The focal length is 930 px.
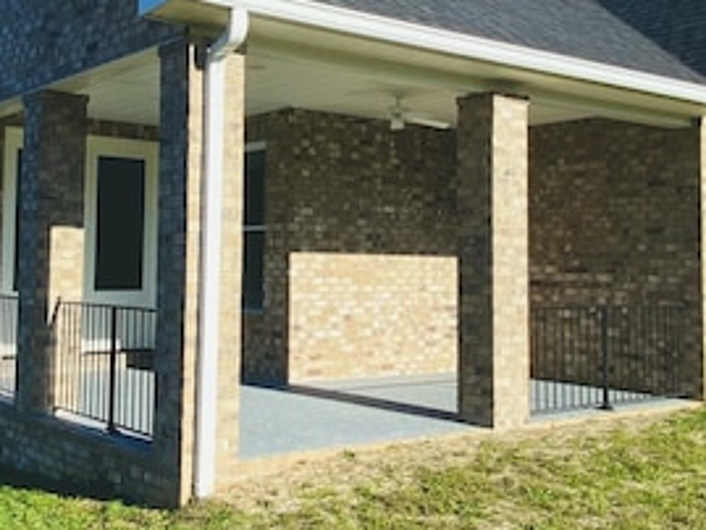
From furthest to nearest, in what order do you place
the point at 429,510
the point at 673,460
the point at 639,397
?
the point at 639,397 > the point at 673,460 > the point at 429,510

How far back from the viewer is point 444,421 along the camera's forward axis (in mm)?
8281

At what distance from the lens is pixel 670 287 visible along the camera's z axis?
10089mm

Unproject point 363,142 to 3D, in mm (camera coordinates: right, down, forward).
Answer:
(123, -1497, 11267)

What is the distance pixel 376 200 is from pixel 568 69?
3.70 m

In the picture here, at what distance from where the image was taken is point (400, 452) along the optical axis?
7.28m

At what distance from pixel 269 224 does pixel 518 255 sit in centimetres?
357

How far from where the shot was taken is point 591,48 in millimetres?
8930

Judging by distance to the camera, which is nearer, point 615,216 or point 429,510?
point 429,510

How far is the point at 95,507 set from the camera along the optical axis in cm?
649

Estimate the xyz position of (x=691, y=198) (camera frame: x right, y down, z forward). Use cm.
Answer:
(355, -72, 992)

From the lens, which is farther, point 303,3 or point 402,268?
point 402,268

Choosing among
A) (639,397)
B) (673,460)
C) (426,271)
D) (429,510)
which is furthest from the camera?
(426,271)

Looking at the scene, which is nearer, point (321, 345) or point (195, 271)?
point (195, 271)

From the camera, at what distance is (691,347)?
9866mm

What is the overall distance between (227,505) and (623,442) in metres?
3.54

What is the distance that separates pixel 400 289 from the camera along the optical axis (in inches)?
453

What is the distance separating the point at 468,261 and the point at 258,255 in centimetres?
356

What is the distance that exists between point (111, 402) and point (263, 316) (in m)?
3.94

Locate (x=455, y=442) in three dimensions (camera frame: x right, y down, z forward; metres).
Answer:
(0.82, 1.42, 7.64)

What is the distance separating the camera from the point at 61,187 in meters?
8.27

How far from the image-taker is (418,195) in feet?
38.4

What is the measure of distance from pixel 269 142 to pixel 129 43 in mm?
4108
